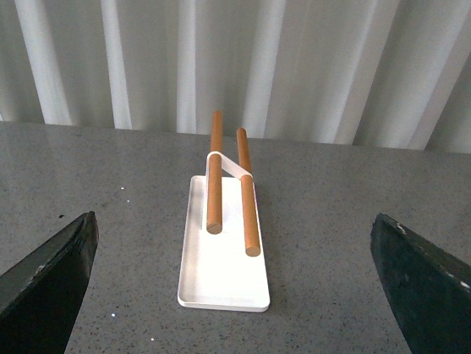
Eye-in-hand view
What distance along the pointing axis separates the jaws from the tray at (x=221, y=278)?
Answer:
8.1 inches
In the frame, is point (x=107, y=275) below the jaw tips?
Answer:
yes
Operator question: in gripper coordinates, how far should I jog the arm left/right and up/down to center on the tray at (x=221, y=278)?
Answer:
0.7 inches to the right, 10.5 inches down
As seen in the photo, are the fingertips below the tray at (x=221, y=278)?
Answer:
no
